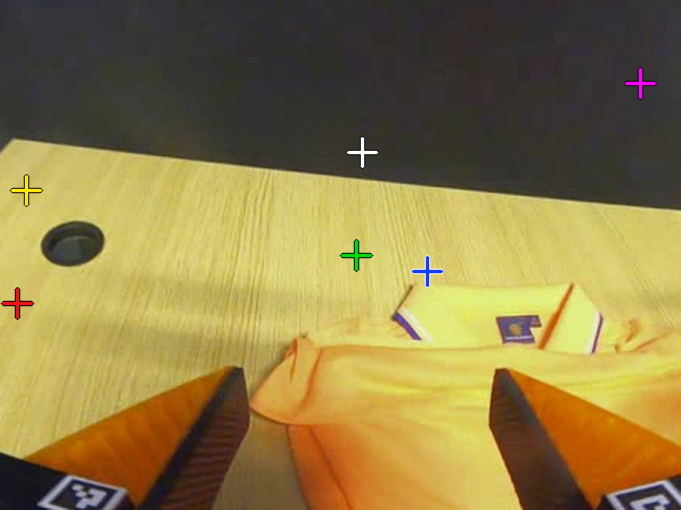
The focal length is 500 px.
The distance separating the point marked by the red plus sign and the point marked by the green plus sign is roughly 27.5 centimetres.
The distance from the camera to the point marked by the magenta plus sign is 37.1 centimetres.
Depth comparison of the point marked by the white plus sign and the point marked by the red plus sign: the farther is the point marked by the white plus sign.
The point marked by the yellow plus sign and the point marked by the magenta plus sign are 59.0 centimetres apart.
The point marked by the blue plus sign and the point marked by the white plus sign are 14.4 centimetres apart.
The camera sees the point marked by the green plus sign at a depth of 40.8 centimetres.
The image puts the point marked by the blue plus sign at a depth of 40.5 centimetres.
